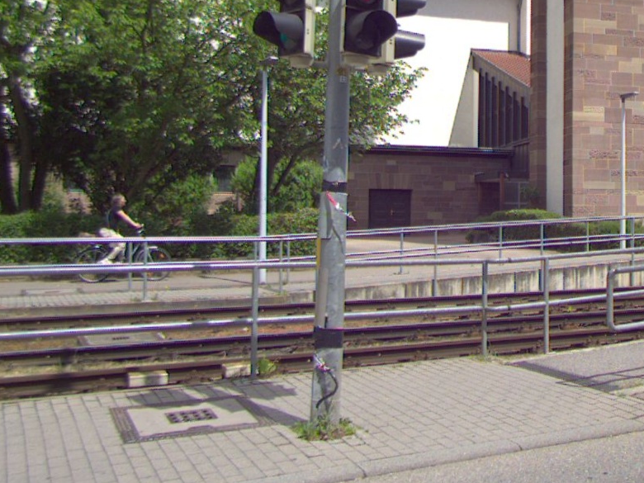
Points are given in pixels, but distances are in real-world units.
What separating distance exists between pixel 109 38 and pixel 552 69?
1751 centimetres

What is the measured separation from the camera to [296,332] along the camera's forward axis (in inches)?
385

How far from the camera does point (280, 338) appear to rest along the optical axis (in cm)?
963

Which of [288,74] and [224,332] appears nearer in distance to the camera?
[224,332]

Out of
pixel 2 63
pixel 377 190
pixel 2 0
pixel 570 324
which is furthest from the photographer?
pixel 377 190

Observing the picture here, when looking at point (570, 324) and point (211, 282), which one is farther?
point (211, 282)

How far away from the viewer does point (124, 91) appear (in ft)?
65.7

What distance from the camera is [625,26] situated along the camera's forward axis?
26278 millimetres

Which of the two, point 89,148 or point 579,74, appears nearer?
point 89,148

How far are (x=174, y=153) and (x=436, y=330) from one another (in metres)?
12.6

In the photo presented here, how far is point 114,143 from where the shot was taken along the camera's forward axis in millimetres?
17760

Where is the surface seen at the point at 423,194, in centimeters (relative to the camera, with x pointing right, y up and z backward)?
(482, 210, -3812)

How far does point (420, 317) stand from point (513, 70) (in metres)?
30.1

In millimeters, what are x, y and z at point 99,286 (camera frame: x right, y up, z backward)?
(-3661, -704, -14833)

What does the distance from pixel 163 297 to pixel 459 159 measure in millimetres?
26892

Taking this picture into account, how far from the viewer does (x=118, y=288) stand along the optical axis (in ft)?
47.5

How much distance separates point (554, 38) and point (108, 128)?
1716 cm

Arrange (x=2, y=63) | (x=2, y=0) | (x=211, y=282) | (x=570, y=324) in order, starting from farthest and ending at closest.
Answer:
(x=2, y=63) → (x=2, y=0) → (x=211, y=282) → (x=570, y=324)

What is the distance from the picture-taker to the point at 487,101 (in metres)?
41.1

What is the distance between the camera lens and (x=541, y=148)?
29473mm

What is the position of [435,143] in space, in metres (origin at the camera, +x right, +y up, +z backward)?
(5.31, 4.42, -37.68)

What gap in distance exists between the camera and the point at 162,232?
598 inches

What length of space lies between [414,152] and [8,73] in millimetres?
21389
